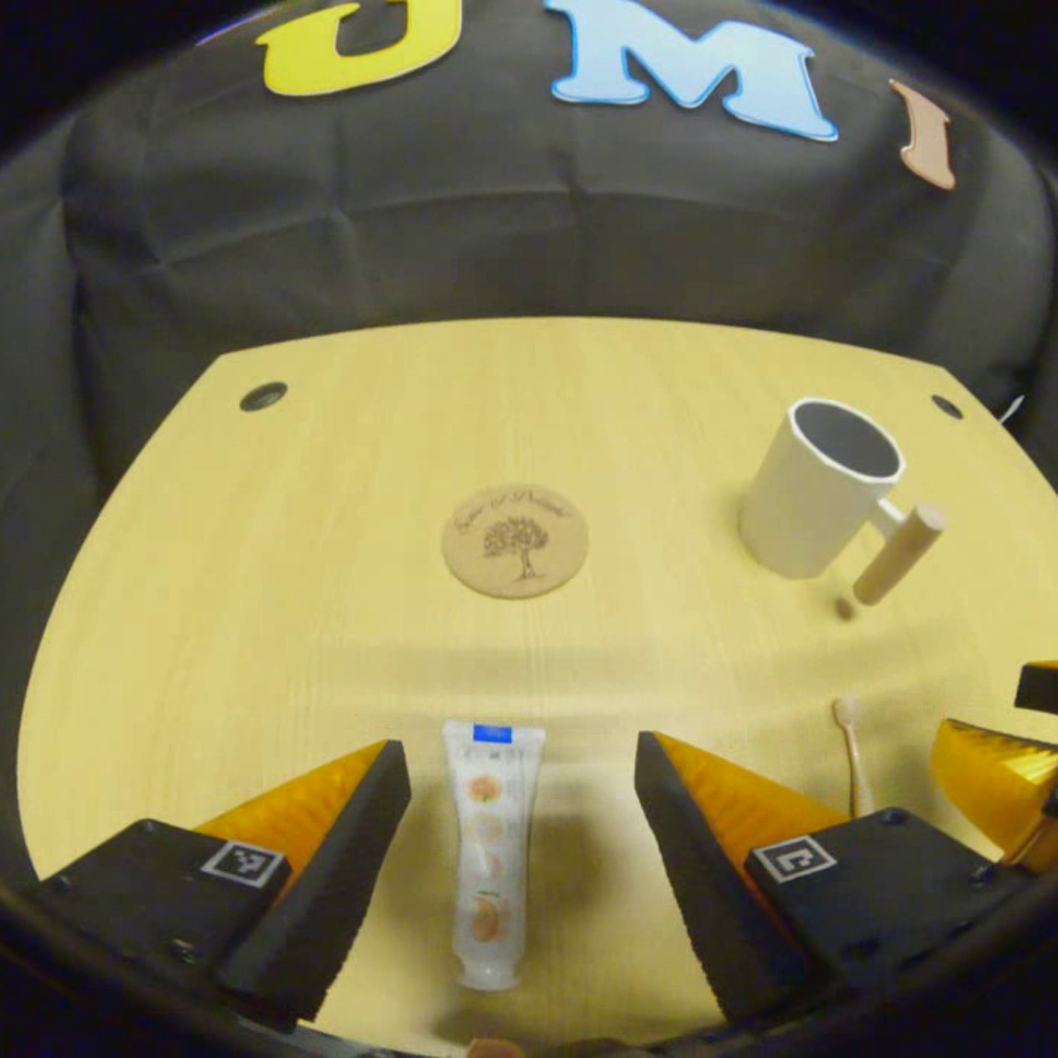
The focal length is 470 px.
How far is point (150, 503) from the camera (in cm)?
36.0
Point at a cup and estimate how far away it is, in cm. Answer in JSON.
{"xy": [832, 468], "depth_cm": 22.4}
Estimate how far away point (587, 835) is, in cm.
20.0
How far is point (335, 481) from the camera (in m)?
0.37
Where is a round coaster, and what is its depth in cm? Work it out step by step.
Position in the image: (517, 526)
Opposite edges: (443, 541), (587, 541)
Span in pixels = 587 - 443 = 144 px
Physical span ~ 10.0 cm
Depth = focal length * physical span / span in pixels = 470 * 10.0 / 144 = 32.6 cm
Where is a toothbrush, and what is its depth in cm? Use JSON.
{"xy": [845, 703], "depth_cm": 23.2}
